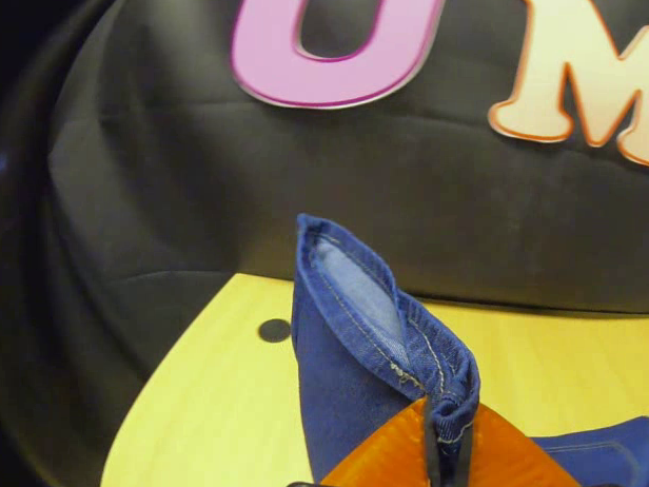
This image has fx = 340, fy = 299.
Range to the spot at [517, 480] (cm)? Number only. 6.0
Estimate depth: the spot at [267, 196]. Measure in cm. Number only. 50.0
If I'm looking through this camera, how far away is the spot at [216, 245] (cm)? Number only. 58.8
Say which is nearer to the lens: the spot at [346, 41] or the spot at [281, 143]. spot at [346, 41]
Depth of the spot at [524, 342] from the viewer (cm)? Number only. 40.8
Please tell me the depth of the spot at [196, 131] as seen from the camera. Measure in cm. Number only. 46.7
